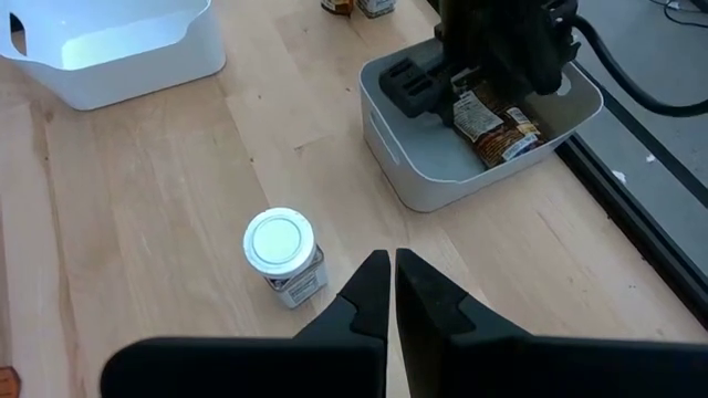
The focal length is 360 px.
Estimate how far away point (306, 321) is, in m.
0.305
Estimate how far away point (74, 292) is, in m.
0.311
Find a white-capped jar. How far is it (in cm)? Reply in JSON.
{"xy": [281, 249], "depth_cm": 22.2}
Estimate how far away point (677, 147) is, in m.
1.415
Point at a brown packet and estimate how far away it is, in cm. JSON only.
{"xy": [492, 122], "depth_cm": 36.0}
